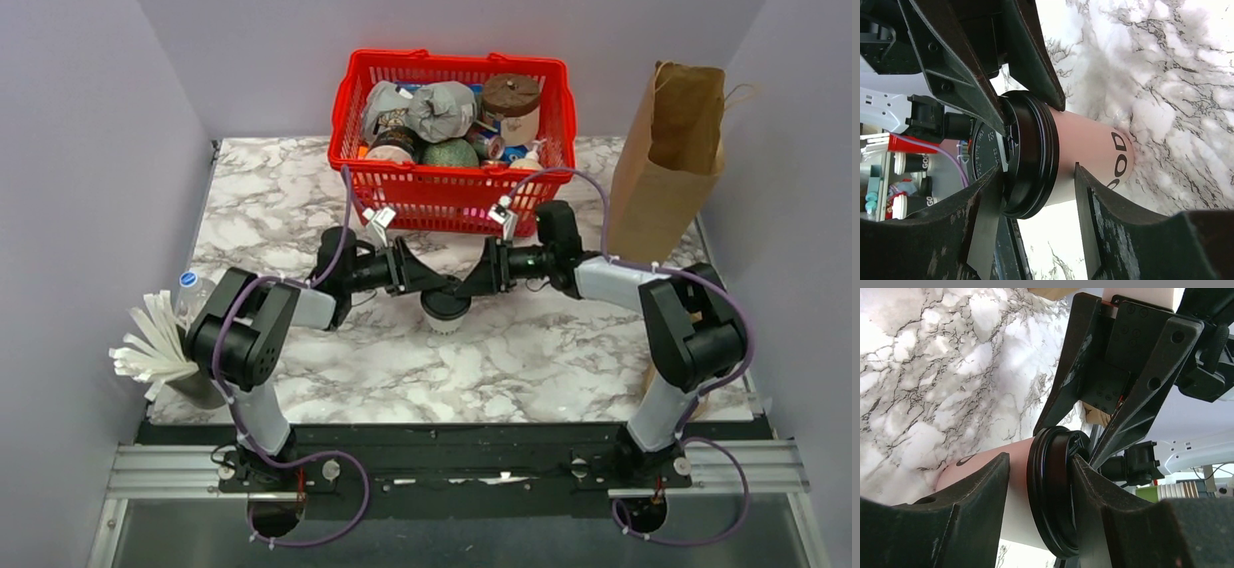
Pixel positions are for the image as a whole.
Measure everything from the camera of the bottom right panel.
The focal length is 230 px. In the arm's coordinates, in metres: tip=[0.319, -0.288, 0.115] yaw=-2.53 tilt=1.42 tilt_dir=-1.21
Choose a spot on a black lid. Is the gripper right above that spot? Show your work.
Black lid: at (1053, 489)
Spot straight below the gripper: (1038, 459)
Gap right in the picture ≈ -0.003 m
Gap up in the picture ≈ -0.021 m
Picture right, in the arm's axes = (cos(yaw), sin(yaw)) = (cos(-2.53), sin(-2.53)) = (-0.819, -0.574)
Picture up, in the arm's axes = (-sin(yaw), cos(yaw)) = (0.574, -0.819)
Move = gap right × picture right + gap up × picture up = -0.003 × (-0.819, -0.574) + (-0.021) × (0.574, -0.819) = (-0.010, 0.019) m
New position = tip + move = (0.319, -0.288) + (-0.010, 0.019) = (0.309, -0.269) m
Distance to move = √((-0.010)² + 0.019²) = 0.021 m
Lined up (within 0.02 m)? 0.021 ≥ 0.02, so no
